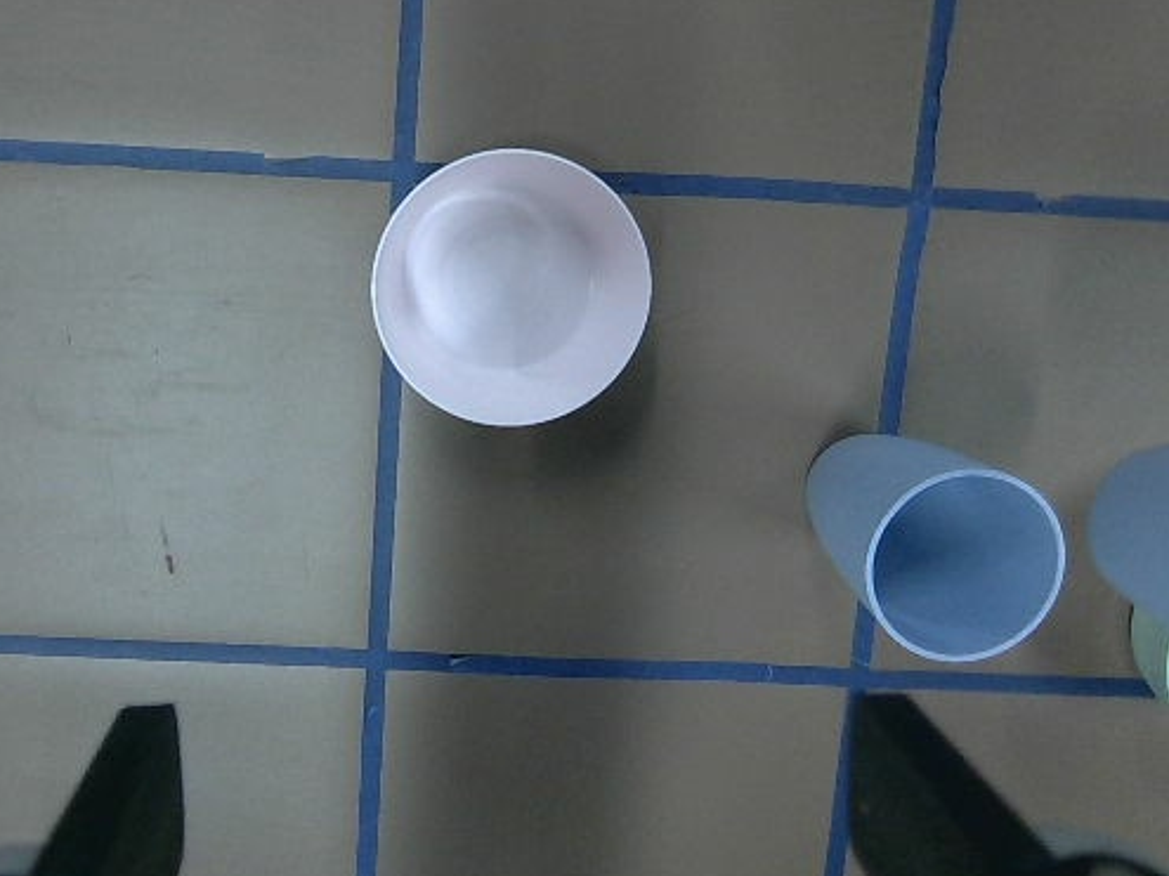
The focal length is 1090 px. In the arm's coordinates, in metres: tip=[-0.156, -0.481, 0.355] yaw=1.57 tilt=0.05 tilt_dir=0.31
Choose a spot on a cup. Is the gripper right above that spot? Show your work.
Cup: at (948, 544)
Going straight down, the gripper lands at: (438, 341)
Offset right in the picture: about 0.220 m
Offset up in the picture: about -0.083 m
Picture right, in the arm's axes = (cos(yaw), sin(yaw)) = (cos(1.57), sin(1.57)) = (0.001, 1.000)
Picture up, in the arm's axes = (-sin(yaw), cos(yaw)) = (-1.000, 0.001)
Move = offset right * picture right + offset up * picture up = 0.220 * (0.001, 1.000) + (-0.083) * (-1.000, 0.001) = (0.083, 0.220) m
Goal = tip + move = (-0.156, -0.481) + (0.083, 0.220) = (-0.073, -0.261) m
Length of the move = sqrt(0.083^2 + 0.220^2) = 0.235 m
Lined up (within 0.02 m)? 0.235 >= 0.02, so no
